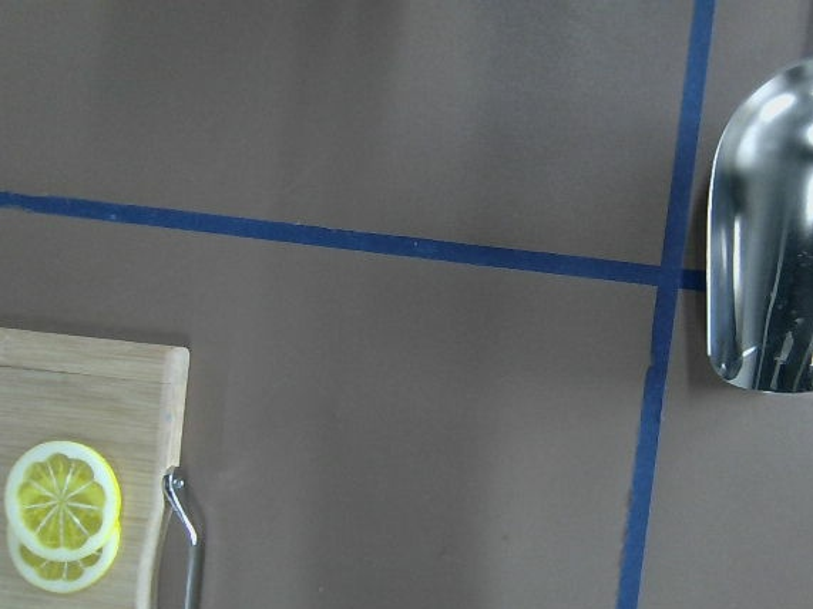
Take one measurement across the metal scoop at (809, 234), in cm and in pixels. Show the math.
Real size ≈ 14.3 cm
Opposite edges: (809, 59), (809, 390)
Size in the image = 390 − 59 = 331 px
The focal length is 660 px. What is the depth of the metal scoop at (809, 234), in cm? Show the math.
Depth = focal length × real size ÷ size in the image = 660 × 14.3 ÷ 331 = 28.5 cm
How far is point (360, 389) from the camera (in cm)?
33.4
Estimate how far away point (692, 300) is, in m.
0.321
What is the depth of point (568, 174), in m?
0.327
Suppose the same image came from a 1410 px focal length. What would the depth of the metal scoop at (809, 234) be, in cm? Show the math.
Depth = focal length × real size ÷ size in the image = 1410 × 14.3 ÷ 331 = 60.9 cm
